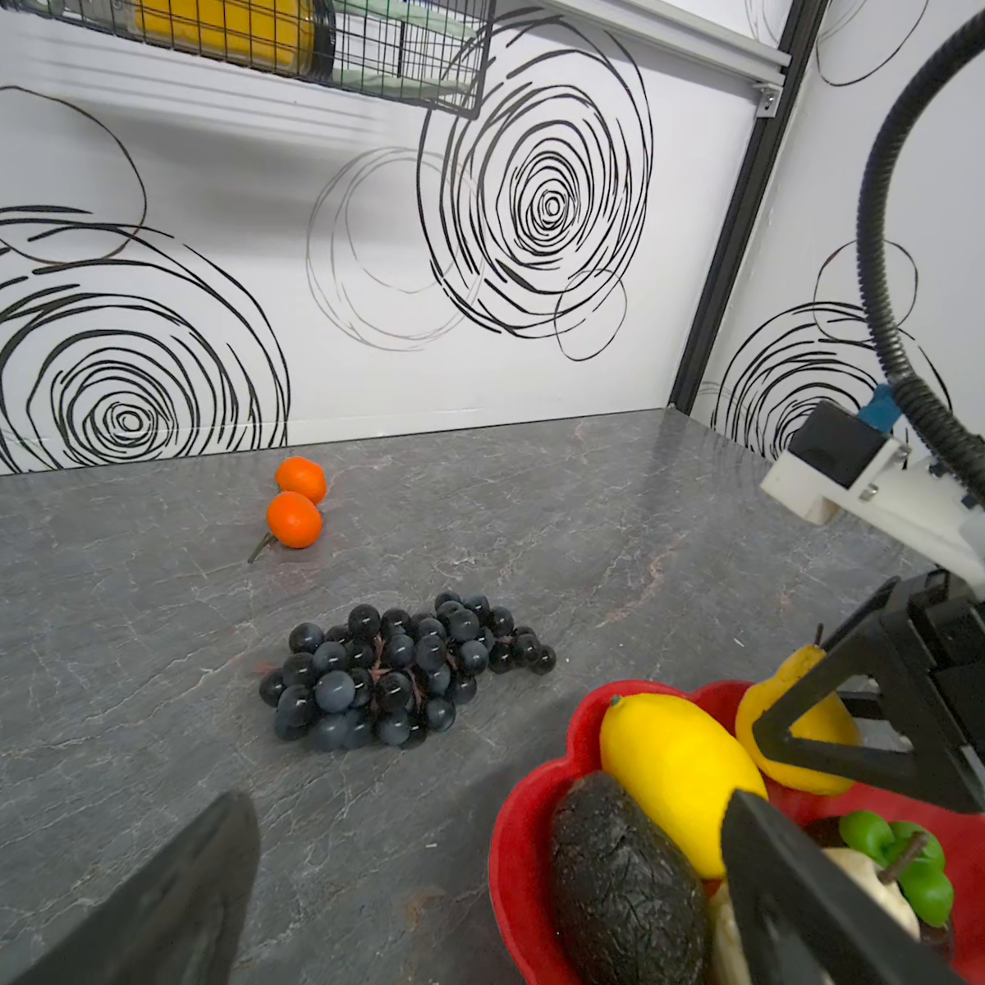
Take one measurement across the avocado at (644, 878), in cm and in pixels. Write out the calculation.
Actual size ≈ 5.8 cm
Endpoints: (551, 878), (698, 878)
Apparent size = 698 - 551 = 147 px
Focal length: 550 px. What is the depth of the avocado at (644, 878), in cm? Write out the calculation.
Distance = focal length × actual size / apparent size = 550 × 5.8 / 147 = 21.7 cm
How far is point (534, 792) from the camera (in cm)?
24.6
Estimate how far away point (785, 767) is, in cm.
25.6
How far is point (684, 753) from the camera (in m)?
0.243
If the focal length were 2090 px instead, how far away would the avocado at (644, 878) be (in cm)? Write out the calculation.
Distance = focal length × actual size / apparent size = 2090 × 5.8 / 147 = 82.5 cm
